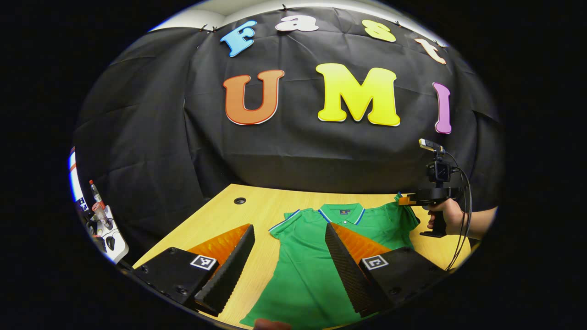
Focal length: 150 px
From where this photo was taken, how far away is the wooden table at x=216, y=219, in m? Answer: approx. 0.444 metres
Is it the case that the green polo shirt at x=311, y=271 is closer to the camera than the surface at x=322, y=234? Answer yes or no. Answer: yes
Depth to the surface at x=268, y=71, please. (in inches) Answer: approx. 20.1 inches
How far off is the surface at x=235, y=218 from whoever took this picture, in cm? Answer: approx. 46.4 centimetres
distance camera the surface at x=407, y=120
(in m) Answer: approx. 0.445 metres
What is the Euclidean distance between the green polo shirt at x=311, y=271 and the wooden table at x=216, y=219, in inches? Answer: approx. 14.8 inches
